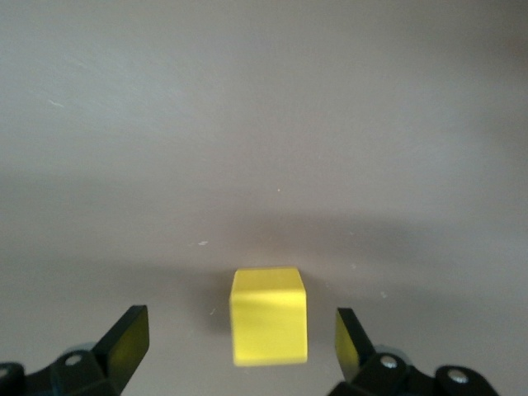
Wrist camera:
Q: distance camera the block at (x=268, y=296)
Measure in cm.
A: Roughly 21.0 cm.
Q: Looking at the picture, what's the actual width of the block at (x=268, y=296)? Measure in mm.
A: The block at (x=268, y=296): about 49 mm.
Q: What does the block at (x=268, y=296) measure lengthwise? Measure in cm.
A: I'd say 7.0 cm.
